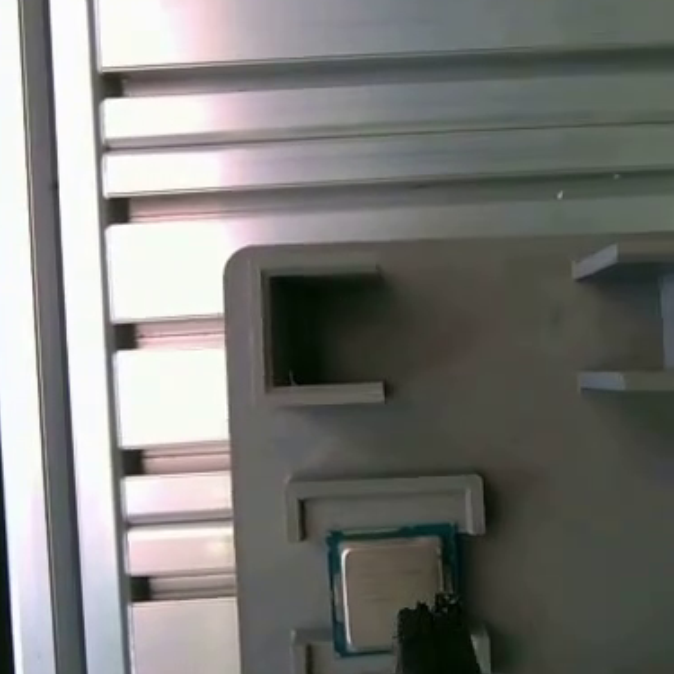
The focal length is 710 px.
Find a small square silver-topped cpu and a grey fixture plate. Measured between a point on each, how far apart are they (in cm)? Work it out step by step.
Small square silver-topped cpu: at (392, 572), depth: about 20.3 cm
Grey fixture plate: at (595, 585), depth: about 21.9 cm
Difference across the image: about 6.3 cm
Depth difference = 21.9 - 20.3 = 1.6 cm
Distance = sqrt(difference across the image^2 + depth difference^2) = sqrt(6.3^2 + 1.6^2) = 6.5 cm
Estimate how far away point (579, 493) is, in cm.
21.9
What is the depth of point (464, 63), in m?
0.227
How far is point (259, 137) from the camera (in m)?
0.226
